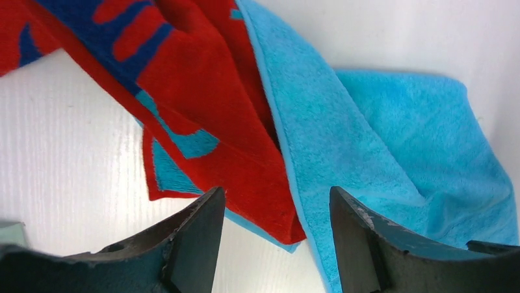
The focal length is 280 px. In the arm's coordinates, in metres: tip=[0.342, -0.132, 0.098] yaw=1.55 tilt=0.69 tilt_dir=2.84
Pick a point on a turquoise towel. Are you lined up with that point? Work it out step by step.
Turquoise towel: at (418, 183)
Where the gripper would land if it went straight down: (259, 165)
Gap right in the image ≈ 0.155 m
Gap up in the image ≈ -0.034 m
Image right, in the arm's axes = (cos(yaw), sin(yaw)) = (cos(1.55), sin(1.55)) = (0.021, 1.000)
Image up, in the arm's axes = (-sin(yaw), cos(yaw)) = (-1.000, 0.021)
Move = gap right × image right + gap up × image up = 0.155 × (0.021, 1.000) + (-0.034) × (-1.000, 0.021) = (0.037, 0.154) m
Target = tip + move = (0.342, -0.132) + (0.037, 0.154) = (0.379, 0.022) m
Length of the move = √(0.037² + 0.154²) = 0.158 m
Lined up (within 0.02 m)? 0.158 ≥ 0.02, so no
